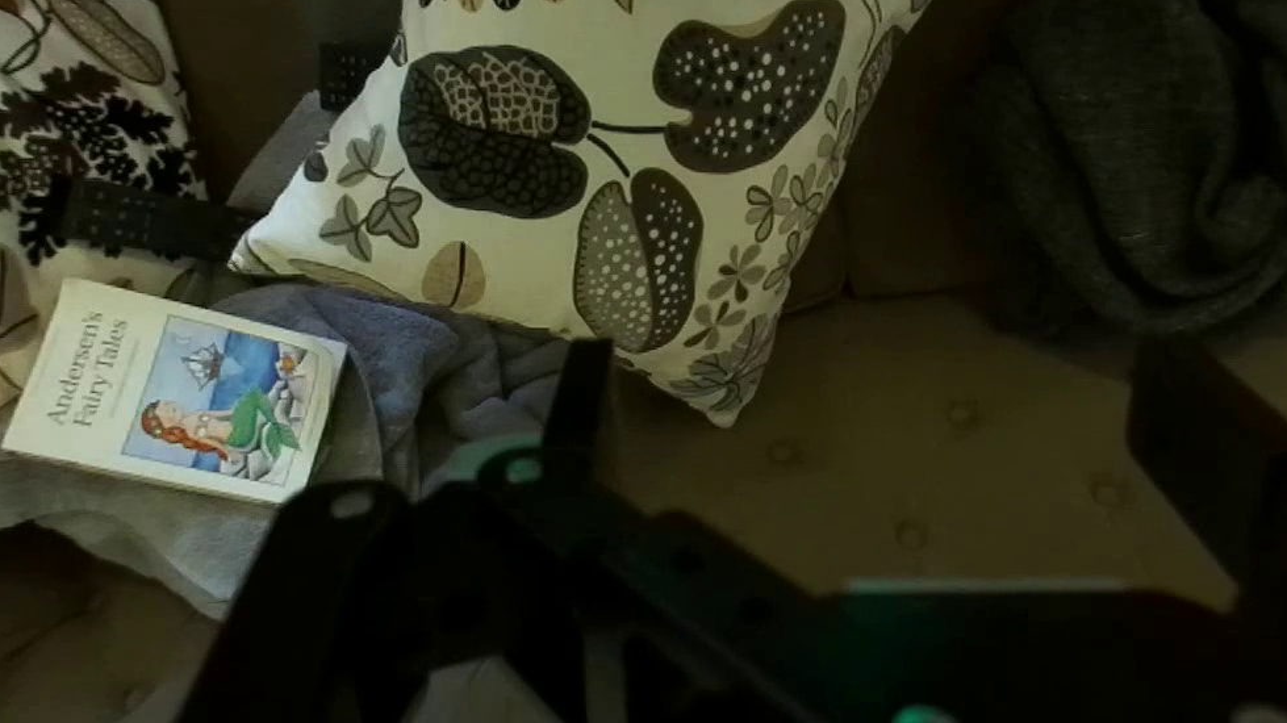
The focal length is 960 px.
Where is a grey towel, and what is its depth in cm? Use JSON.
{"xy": [1244, 83], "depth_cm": 72.4}
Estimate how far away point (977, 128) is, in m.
0.803
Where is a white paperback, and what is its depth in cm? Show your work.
Position in the image: (180, 392)
Edge pixels: (153, 481), (196, 308)
Span in pixels = √((196 − 153)² + (481 − 308)²) = 178 px
Physical span ≈ 12.6 cm
Distance = focal length × physical span ÷ span in pixels = 960 × 12.6 ÷ 178 = 68.0 cm
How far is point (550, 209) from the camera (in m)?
0.612
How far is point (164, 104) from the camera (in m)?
0.763
